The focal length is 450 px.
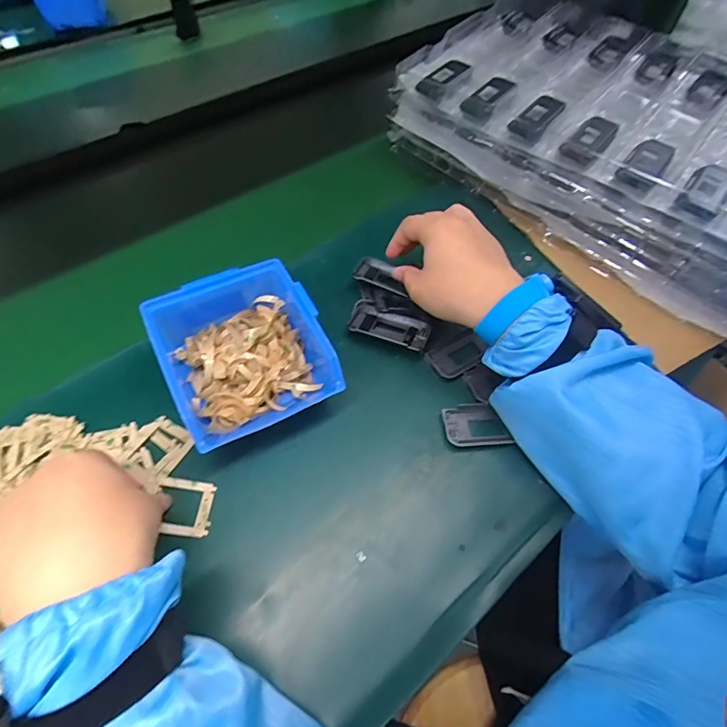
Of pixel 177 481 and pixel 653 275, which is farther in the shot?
pixel 653 275

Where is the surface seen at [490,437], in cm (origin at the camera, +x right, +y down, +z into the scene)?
(10.8, 6.3, 38.1)

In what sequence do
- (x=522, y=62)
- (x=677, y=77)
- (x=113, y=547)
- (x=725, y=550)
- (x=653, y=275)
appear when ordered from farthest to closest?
(x=522, y=62)
(x=677, y=77)
(x=653, y=275)
(x=725, y=550)
(x=113, y=547)

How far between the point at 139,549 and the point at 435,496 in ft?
0.704

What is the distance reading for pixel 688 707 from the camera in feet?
0.712

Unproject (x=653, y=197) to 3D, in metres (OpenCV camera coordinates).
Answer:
(0.272, -0.156, 0.418)

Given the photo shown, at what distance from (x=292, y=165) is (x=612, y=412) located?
0.806 meters

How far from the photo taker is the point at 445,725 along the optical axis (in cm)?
50.2

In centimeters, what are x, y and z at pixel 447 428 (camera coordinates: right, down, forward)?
(7.3, 5.6, 38.7)

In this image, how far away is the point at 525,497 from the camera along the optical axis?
1.185ft

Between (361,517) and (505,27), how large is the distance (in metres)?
0.635

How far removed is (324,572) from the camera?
1.058 feet

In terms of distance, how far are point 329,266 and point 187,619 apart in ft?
1.144

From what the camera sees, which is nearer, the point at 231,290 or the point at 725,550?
the point at 725,550

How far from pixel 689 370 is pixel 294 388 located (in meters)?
0.396

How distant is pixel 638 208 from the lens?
426 mm

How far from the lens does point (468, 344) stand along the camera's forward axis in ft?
1.404

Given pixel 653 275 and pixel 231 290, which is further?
pixel 653 275

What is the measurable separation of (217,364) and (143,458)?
94mm

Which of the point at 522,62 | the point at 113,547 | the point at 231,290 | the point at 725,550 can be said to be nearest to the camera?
the point at 113,547

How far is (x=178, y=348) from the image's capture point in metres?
0.409

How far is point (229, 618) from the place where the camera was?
11.94 inches

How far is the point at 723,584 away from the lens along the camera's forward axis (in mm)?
263
